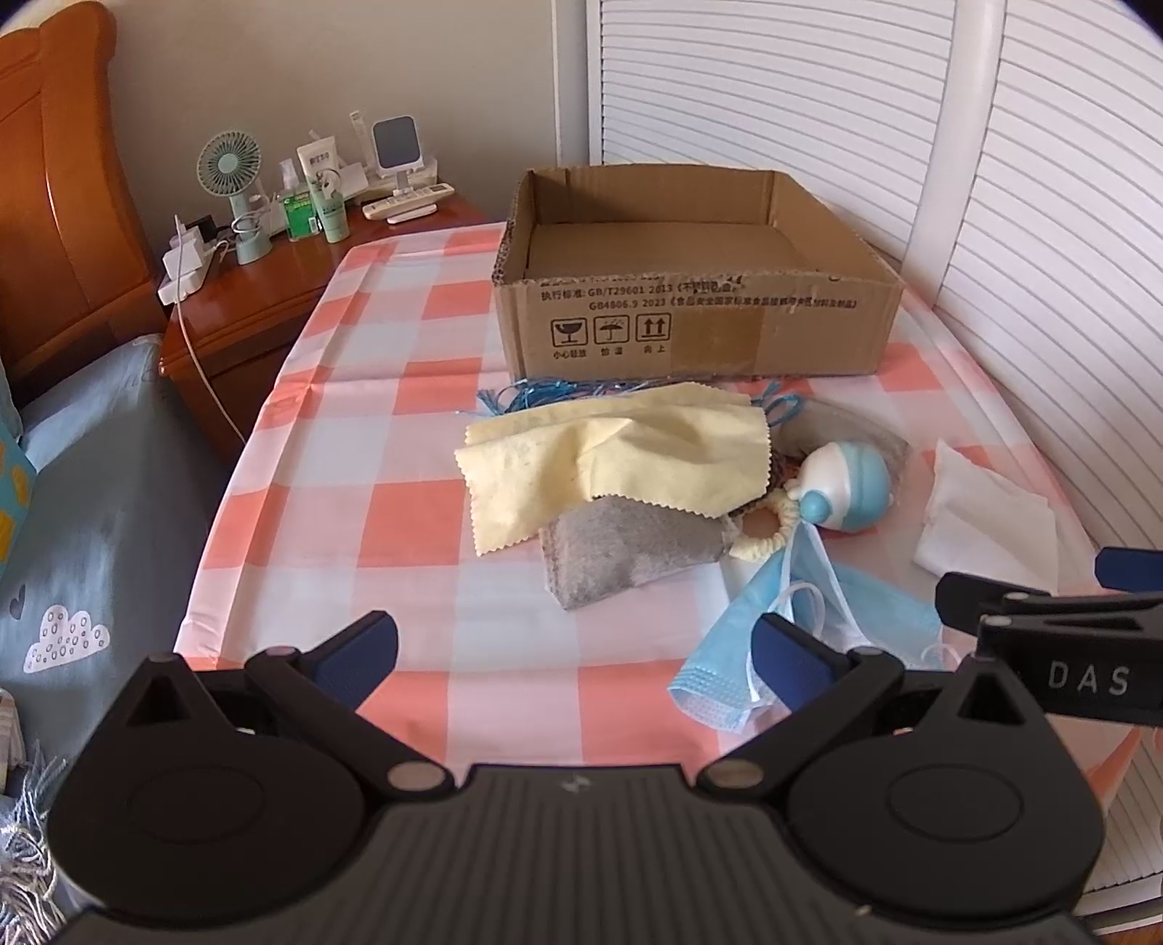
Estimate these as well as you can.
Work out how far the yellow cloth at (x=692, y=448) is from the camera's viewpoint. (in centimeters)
26.2 cm
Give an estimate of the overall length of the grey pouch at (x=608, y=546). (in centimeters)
7.6 cm
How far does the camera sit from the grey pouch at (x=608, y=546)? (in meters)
0.239 m
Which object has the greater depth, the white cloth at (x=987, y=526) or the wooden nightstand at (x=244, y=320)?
the wooden nightstand
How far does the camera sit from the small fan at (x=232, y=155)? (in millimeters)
551 mm
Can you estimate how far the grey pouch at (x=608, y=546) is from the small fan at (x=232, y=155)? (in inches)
30.8 in
